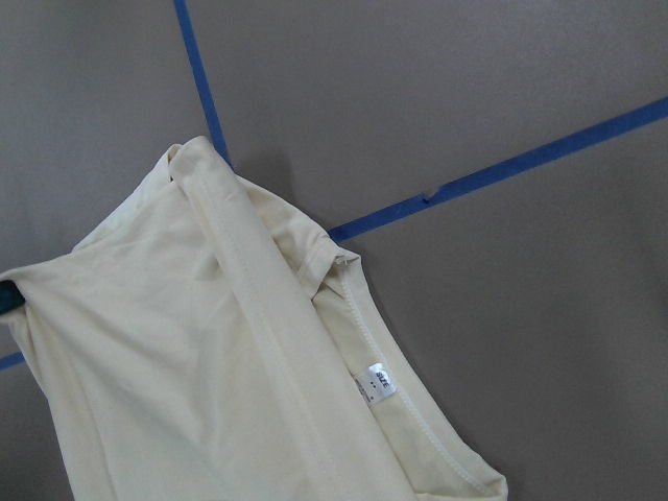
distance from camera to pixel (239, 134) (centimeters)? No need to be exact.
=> Depth: 35 centimeters.
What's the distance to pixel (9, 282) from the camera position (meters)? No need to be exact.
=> Somewhere near 0.38 meters.
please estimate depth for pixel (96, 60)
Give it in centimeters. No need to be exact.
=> Estimated at 41 centimeters.
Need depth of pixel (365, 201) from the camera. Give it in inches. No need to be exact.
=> The depth is 12 inches.
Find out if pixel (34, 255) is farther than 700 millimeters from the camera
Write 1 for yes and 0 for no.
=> 0
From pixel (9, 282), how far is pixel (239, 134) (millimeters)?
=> They're about 219 millimeters apart.
